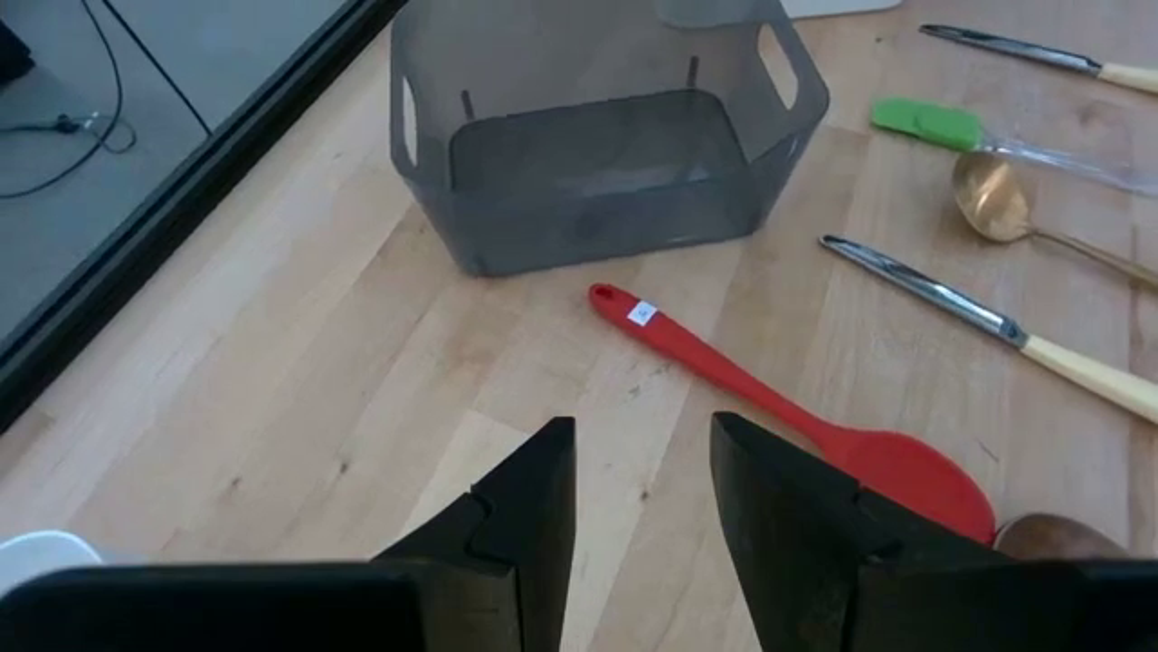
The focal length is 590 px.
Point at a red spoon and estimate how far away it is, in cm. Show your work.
Location: (891, 460)
Edges: (592, 305), (994, 516)
Size in pixels = √((994 - 592)² + (516 - 305)²) = 454 px
Real size ≈ 19.3 cm
Distance from the camera = focal length × real size / size in pixels = 590 × 19.3 / 454 = 25.1 cm
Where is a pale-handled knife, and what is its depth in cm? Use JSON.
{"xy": [1128, 390], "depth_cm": 25.6}
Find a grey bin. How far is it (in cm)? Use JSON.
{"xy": [605, 142], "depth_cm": 35.8}
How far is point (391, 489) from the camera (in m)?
0.26
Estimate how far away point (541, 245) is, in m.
0.29
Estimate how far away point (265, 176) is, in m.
0.36
